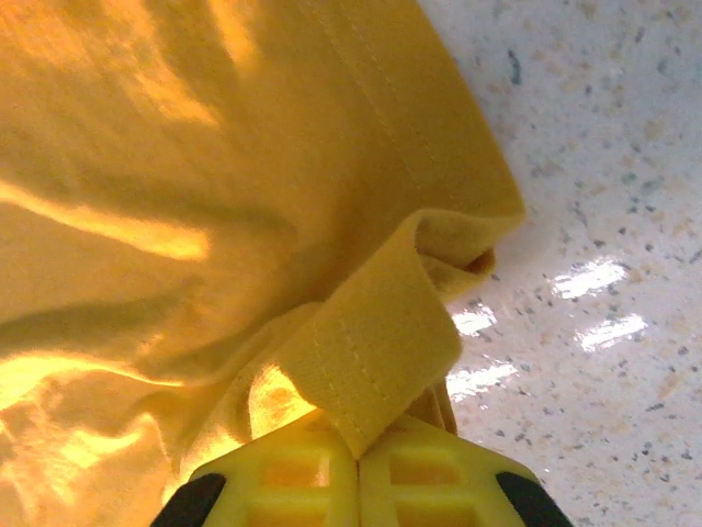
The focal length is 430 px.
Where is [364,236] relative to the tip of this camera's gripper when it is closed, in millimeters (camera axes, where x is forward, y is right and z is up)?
(27, 2, 43)

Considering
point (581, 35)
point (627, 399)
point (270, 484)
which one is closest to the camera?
point (270, 484)

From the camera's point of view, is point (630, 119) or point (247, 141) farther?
point (247, 141)

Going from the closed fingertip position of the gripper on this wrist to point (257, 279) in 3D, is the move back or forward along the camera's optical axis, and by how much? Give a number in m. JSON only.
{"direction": "forward", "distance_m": 0.037}

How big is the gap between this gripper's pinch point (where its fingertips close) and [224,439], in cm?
5.2

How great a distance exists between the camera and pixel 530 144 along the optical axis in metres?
0.104

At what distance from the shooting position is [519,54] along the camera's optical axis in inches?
3.88

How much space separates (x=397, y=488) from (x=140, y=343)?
113mm

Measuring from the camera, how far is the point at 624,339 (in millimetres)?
114

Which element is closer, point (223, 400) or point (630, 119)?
point (630, 119)

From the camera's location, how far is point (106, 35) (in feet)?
0.384

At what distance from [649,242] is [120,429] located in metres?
0.183

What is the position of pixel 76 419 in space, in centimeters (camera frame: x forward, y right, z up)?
(16.4, -10.7, -5.9)

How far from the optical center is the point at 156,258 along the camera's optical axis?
0.446ft

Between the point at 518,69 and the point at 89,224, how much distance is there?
13.1 cm

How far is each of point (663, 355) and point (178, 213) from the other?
0.141 m

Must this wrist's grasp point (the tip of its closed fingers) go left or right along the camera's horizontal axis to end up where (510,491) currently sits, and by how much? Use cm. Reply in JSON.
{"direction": "right", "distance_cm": 2.0}

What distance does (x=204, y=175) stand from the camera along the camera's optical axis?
0.124 m

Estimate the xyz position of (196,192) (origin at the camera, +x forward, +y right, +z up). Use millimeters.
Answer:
(126, -46, 22)

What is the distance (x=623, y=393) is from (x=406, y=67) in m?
0.105

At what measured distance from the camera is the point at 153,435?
0.517 feet

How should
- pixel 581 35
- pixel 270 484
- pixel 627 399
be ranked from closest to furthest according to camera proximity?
pixel 270 484 → pixel 581 35 → pixel 627 399

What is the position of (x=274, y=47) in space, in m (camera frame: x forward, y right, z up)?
(0.109, -0.020, 0.056)

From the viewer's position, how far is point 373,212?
11.7 centimetres

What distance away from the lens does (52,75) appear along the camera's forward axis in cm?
12.5

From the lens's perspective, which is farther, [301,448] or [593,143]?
[593,143]

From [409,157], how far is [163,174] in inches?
2.85
